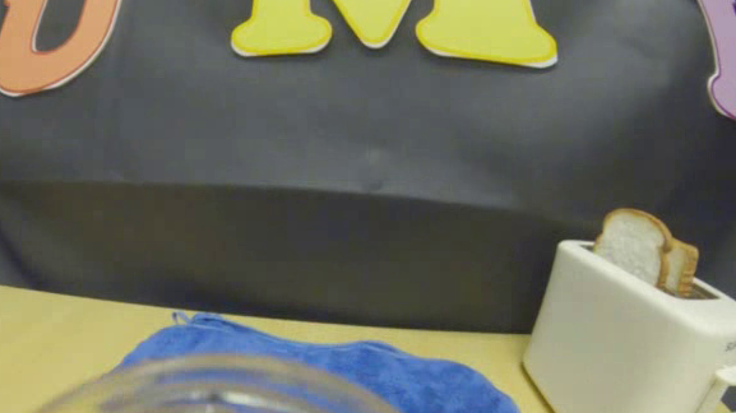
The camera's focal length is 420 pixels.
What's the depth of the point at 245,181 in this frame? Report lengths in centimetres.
49.2

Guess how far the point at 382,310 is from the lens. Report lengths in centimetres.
52.5

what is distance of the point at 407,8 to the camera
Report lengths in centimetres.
46.3

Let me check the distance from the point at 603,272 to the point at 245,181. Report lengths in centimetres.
39.8

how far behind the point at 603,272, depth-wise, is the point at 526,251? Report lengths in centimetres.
18.3

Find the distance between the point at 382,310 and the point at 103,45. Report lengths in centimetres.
54.6

